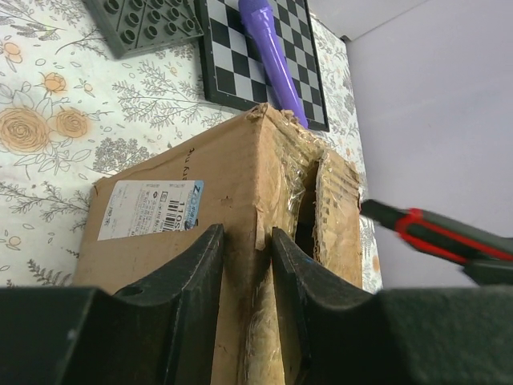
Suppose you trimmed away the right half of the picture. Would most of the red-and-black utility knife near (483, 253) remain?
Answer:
no
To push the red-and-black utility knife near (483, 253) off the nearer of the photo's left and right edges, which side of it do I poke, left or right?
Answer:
left
